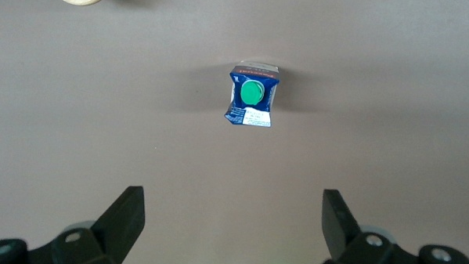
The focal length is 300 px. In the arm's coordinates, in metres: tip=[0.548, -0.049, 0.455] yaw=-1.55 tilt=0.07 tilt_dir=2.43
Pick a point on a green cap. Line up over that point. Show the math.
Green cap: at (253, 89)
Where the gripper would land: (254, 109)
Error right in the picture ~ -0.001 m
Error up in the picture ~ 0.027 m
Picture right, in the arm's axes = (cos(yaw), sin(yaw)) = (cos(-1.55), sin(-1.55)) = (0.021, -1.000)
Picture up, in the arm's axes = (-sin(yaw), cos(yaw)) = (1.000, 0.021)
Move = error right * picture right + error up * picture up = -0.001 * (0.021, -1.000) + 0.027 * (1.000, 0.021) = (0.027, 0.002) m
Target = tip + move = (0.548, -0.049) + (0.027, 0.002) = (0.575, -0.047) m
Distance to move = sqrt(0.027**2 + 0.002**2) = 0.027 m
Lined up before the move (within 0.02 m)? 0.027 >= 0.02, so no
